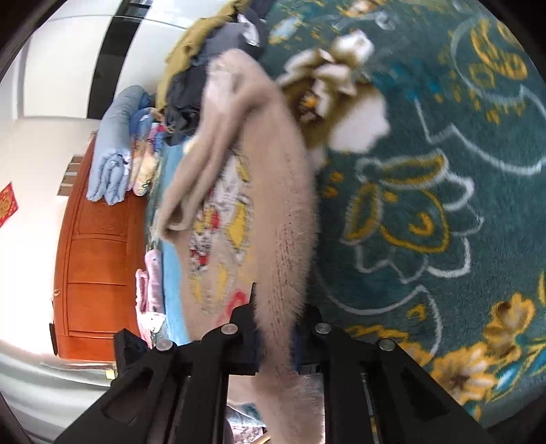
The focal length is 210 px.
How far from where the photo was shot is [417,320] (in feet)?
0.27

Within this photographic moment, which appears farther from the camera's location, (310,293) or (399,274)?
(310,293)

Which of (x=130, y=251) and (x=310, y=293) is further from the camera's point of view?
(x=130, y=251)

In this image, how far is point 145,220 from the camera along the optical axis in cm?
115.9

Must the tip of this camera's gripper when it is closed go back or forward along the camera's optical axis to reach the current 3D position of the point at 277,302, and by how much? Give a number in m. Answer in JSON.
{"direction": "back", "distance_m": 0.031}

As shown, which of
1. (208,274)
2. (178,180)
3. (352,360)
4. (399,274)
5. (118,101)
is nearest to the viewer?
(352,360)

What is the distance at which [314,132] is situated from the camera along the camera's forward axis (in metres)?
0.15

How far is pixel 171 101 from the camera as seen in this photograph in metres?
0.34

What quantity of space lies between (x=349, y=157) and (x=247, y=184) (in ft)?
0.30

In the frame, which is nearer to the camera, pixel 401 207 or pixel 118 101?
pixel 401 207

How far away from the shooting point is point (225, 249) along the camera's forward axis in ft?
0.63

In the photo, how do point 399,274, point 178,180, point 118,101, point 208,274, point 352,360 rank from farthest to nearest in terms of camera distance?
point 118,101
point 178,180
point 208,274
point 399,274
point 352,360

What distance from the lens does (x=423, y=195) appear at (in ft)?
0.28

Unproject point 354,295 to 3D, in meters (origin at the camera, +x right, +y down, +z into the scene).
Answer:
(0.049, 0.036, 0.115)

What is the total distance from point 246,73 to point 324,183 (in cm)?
15.2

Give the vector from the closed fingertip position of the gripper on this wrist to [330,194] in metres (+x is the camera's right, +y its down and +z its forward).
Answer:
(0.037, -0.063, 0.004)

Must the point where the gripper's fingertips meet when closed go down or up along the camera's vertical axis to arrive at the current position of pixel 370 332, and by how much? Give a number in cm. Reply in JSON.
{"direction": "down", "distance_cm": 2.1}

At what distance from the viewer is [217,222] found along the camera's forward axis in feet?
0.76

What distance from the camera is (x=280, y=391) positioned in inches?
3.47

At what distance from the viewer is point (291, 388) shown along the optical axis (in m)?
0.09

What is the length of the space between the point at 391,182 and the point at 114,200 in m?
1.42

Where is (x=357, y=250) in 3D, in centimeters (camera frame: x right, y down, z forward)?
(5.0, 0.9, 11.6)

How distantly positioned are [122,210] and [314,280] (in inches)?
53.84

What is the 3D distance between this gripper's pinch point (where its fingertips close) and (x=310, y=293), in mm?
30

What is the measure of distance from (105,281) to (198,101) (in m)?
1.07

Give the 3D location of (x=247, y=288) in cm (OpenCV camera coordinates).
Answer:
(-1.8, 3.8, 14.5)

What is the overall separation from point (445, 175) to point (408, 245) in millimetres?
42
